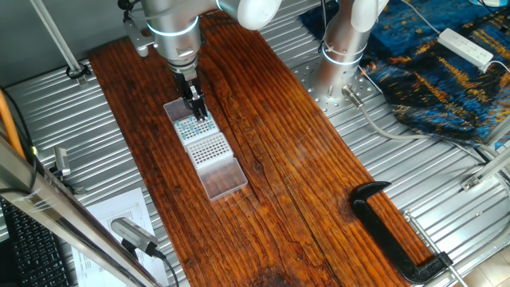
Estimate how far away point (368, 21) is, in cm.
97.1
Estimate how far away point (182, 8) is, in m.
0.669
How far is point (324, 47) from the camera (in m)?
1.115
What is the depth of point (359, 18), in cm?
94.6
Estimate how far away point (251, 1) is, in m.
0.635
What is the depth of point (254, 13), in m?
0.652
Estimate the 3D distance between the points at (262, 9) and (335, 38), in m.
0.447
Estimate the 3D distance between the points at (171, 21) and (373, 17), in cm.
55.8
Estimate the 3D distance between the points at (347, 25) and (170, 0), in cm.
53.1
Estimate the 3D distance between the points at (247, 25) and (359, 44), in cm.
49.2
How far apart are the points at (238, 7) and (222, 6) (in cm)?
4.7
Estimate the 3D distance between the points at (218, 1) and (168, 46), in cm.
13.8
